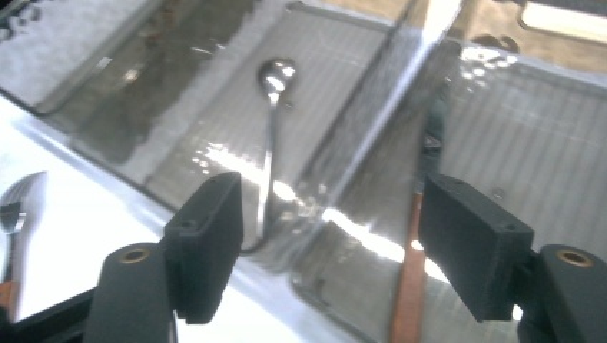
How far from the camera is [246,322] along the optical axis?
0.682 ft

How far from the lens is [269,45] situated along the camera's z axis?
0.320m

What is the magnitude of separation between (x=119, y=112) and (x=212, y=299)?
215mm

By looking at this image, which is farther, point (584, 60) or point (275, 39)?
point (275, 39)

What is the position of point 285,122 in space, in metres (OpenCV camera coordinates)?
(-0.015, -0.043, 0.274)

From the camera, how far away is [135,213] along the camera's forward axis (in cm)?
25.8

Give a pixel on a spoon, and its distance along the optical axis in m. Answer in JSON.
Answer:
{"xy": [269, 143], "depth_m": 0.266}

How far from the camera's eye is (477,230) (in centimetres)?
7.2

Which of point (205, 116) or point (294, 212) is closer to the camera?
point (294, 212)

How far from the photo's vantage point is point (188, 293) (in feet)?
0.222

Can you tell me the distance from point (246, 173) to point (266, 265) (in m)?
0.077

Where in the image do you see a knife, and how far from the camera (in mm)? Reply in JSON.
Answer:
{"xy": [411, 279], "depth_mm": 202}

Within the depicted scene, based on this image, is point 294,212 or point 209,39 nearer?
point 294,212

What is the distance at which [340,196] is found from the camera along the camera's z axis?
23.5 cm

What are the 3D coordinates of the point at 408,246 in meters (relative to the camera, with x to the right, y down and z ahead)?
(0.072, 0.051, 0.211)

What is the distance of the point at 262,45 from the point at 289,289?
0.240 m

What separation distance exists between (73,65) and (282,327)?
36.1 centimetres

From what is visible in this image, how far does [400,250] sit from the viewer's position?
21.1 centimetres

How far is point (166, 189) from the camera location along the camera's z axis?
0.860 feet
